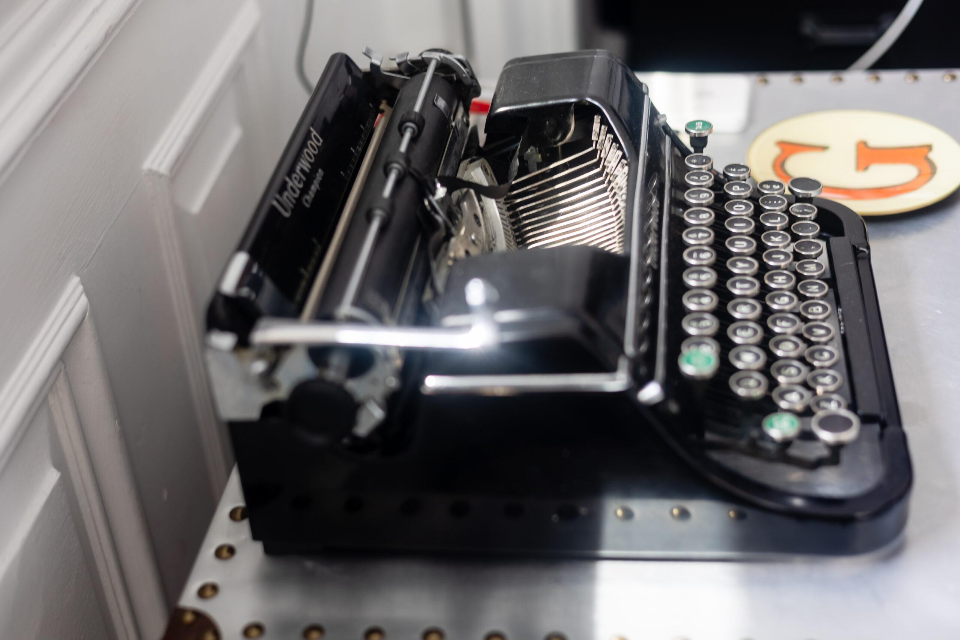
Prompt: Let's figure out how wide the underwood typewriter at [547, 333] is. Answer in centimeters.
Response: 30.9 cm

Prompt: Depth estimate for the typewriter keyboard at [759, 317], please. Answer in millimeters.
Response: 745 mm

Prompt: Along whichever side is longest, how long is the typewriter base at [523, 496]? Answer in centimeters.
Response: 29.3 cm

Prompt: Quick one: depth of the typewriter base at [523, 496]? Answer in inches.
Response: 25.6 in

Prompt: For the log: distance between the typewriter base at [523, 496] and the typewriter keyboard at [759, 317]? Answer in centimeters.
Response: 17.5 cm

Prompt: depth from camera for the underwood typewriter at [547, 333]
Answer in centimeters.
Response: 60.6 cm

